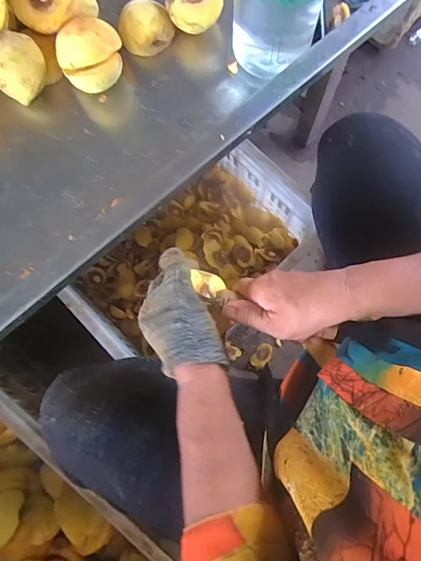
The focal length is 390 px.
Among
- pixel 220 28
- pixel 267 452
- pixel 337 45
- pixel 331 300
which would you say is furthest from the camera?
pixel 220 28

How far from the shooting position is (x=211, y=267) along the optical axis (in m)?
0.612

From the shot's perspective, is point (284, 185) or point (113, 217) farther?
point (284, 185)

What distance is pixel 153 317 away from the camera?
1.124 feet

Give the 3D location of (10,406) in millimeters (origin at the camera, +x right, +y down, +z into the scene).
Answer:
(-270, 172, 540)

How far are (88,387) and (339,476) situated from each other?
272 millimetres

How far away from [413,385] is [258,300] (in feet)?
0.462

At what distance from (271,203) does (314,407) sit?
0.416 m

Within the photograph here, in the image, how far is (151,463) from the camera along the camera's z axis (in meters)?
0.383

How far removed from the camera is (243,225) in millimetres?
686

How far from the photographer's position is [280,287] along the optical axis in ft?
1.081

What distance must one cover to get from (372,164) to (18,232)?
0.408m

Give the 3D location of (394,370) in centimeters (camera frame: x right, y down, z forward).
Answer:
(13.0, 6.3, 26.9)

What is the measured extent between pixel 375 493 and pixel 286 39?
0.471 m

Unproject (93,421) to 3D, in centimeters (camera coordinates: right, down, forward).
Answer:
(-11.8, 14.3, 40.1)

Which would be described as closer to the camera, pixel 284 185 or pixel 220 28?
pixel 220 28

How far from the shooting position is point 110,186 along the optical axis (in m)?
0.447

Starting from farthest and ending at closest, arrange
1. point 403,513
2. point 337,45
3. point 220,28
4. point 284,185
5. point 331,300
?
point 284,185, point 220,28, point 337,45, point 331,300, point 403,513

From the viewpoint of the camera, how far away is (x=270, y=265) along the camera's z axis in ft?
2.120

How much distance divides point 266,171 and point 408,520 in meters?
0.491

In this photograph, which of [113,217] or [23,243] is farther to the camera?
[23,243]

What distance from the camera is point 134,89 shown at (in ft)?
1.549

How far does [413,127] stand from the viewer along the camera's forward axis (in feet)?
2.852
